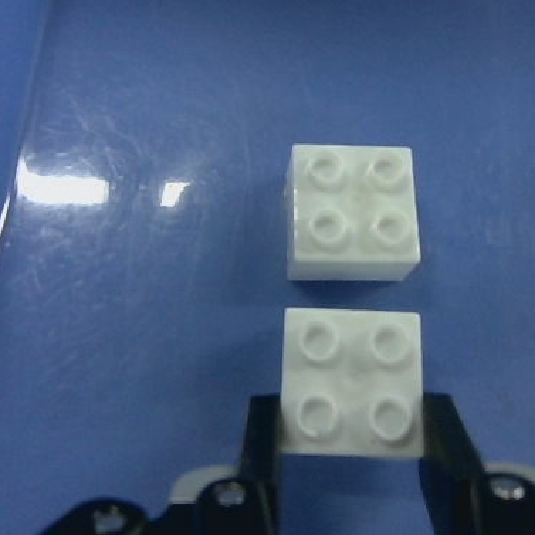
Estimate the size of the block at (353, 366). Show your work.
True size ≈ 3.1 cm
Edge pixels: (350, 454), (356, 311)
Size in pixels = √((356 − 350)² + (454 − 311)²) = 143 px
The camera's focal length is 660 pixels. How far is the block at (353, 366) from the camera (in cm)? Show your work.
Distance = focal length × true size / size in pixels = 660 × 3.1 / 143 = 14.3 cm
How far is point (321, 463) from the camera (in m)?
0.164
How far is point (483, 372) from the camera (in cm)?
17.8
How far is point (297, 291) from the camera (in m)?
0.181
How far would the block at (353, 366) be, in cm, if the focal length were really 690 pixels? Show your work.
Distance = focal length × true size / size in pixels = 690 × 3.1 / 143 = 15.0 cm
